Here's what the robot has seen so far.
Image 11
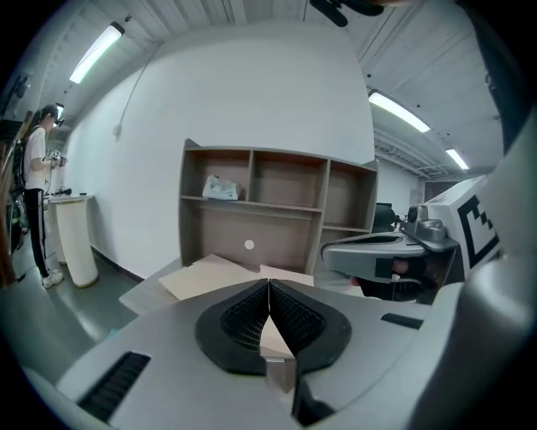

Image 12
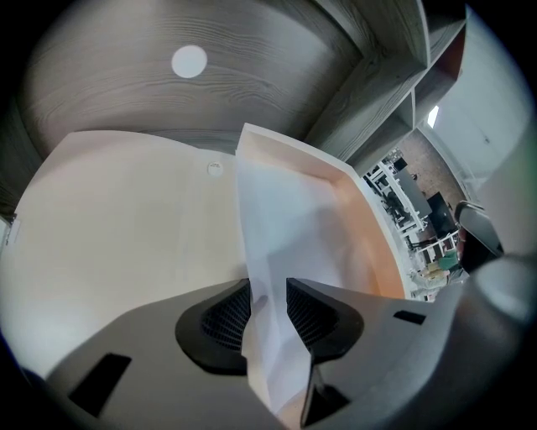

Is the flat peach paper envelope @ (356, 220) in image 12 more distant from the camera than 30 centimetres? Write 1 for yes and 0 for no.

0

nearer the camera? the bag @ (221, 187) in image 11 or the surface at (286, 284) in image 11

The surface at (286, 284) in image 11.

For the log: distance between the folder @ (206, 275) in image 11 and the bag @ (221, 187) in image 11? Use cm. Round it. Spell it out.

Thirty-seven centimetres.

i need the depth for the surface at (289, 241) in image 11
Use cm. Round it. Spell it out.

Sixty-four centimetres.

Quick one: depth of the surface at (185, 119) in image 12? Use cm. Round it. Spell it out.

Seventeen centimetres.

